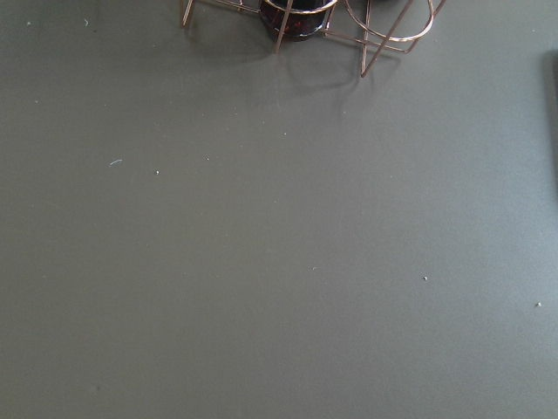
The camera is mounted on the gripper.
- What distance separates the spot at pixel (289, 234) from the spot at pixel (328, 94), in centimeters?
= 14.5
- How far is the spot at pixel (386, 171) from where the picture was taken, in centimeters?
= 37.5
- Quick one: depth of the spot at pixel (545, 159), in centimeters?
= 41.8
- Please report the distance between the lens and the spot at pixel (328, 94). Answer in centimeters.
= 38.7
